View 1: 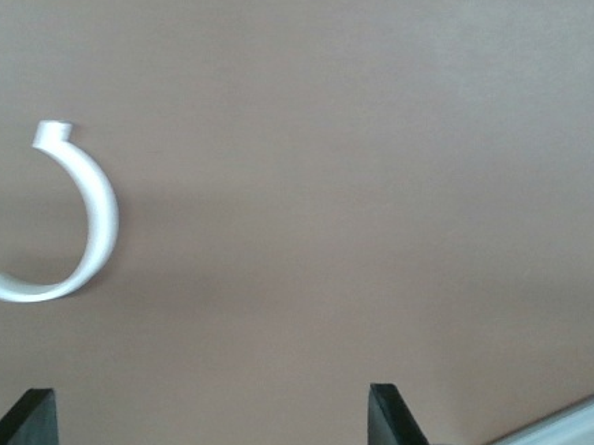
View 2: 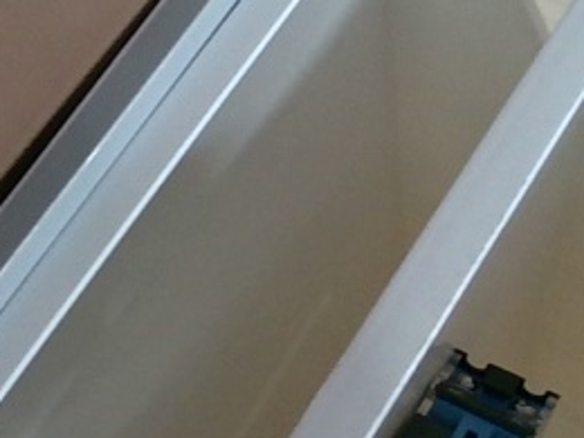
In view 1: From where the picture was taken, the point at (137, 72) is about 46.2 centimetres away.
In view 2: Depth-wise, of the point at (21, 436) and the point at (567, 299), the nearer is the point at (21, 436).
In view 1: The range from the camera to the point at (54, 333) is 51.8 centimetres.
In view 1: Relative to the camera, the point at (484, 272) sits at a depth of 50.5 centimetres.
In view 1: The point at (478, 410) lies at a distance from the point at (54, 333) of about 42.6 centimetres.
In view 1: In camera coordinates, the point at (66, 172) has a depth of 48.2 centimetres.
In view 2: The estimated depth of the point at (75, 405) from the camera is 19.4 centimetres.
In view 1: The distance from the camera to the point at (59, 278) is 50.6 centimetres.
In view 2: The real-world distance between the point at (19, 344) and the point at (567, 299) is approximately 20.5 centimetres.
